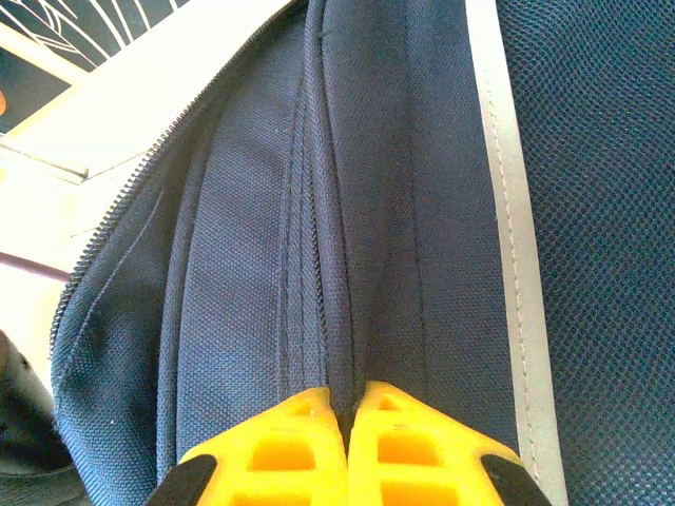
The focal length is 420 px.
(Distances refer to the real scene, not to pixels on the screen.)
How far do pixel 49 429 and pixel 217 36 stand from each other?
432 mm

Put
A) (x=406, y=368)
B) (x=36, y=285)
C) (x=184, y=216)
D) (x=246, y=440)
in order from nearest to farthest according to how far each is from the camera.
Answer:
(x=246, y=440) < (x=406, y=368) < (x=184, y=216) < (x=36, y=285)

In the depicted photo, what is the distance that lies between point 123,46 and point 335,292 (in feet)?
1.724

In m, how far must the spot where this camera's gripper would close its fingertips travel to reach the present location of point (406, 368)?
0.022

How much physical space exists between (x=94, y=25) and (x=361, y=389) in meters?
0.536

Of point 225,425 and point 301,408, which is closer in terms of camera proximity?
point 301,408

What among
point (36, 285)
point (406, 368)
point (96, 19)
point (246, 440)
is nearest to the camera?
point (246, 440)

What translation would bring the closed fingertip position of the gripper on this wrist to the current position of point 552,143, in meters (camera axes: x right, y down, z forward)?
(0.058, -0.066, 0.023)

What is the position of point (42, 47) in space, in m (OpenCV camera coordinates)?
(-0.346, -0.247, 0.486)

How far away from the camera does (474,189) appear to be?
0.121 metres

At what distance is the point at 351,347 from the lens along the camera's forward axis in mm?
91

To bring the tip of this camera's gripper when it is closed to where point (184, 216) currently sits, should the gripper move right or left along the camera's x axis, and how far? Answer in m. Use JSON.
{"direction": "left", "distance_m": 0.052}

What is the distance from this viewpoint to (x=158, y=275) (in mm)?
134

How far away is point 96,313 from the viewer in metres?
0.125

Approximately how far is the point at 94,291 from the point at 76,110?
59.6cm

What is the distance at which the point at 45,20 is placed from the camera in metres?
0.447

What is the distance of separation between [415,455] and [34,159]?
85.4 cm

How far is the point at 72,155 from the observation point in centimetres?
71.0

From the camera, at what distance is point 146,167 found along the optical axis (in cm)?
13.1

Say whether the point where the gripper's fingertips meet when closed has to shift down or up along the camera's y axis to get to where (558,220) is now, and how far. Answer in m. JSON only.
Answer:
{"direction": "up", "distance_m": 0.044}

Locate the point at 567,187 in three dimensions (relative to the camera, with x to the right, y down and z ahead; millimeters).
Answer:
(63, -19, 112)

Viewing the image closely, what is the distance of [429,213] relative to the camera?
0.406 feet

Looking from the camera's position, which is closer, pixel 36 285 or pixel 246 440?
pixel 246 440

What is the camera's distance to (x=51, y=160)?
721 mm

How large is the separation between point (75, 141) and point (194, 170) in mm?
668

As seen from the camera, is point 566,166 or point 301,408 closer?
point 301,408

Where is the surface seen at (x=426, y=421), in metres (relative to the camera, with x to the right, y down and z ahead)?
(0.016, 0.029, 0.073)
